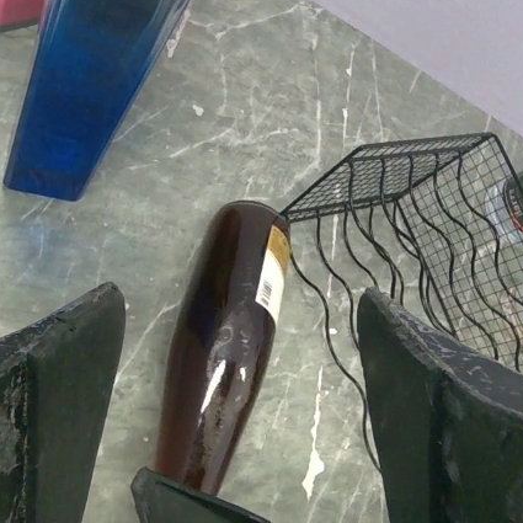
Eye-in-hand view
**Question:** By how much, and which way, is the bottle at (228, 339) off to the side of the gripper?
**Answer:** 1.7 centimetres left

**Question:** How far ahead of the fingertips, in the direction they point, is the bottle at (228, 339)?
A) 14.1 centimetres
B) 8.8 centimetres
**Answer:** B) 8.8 centimetres

